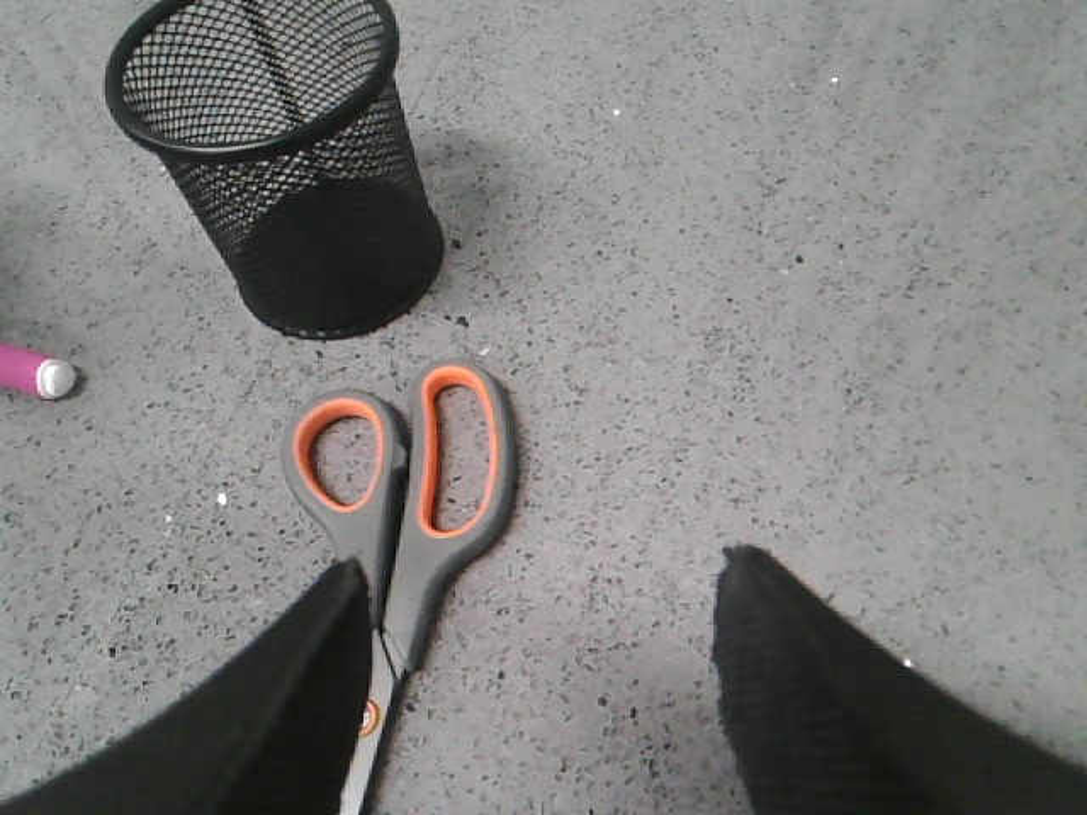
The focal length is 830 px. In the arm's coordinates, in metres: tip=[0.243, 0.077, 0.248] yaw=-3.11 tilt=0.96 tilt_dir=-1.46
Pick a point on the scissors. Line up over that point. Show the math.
Scissors: pixel (410, 559)
Spot straight below the gripper: (615, 782)
Offset right in the image ≈ -0.057 m
Offset up in the image ≈ 0.063 m
Image right, in the arm's axes = (cos(yaw), sin(yaw)) = (cos(-3.11), sin(-3.11)) = (-1.000, -0.032)
Image up, in the arm's axes = (-sin(yaw), cos(yaw)) = (0.032, -1.000)
Move = offset right × image right + offset up × image up = -0.057 × (-1.000, -0.032) + 0.063 × (0.032, -1.000) = (0.059, -0.061) m
Target = tip + move = (0.243, 0.077) + (0.059, -0.061) = (0.302, 0.016) m
Length of the move = √(0.059² + (-0.061)²) = 0.085 m
Already lined up (within 0.02 m)? 0.085 ≥ 0.02, so no
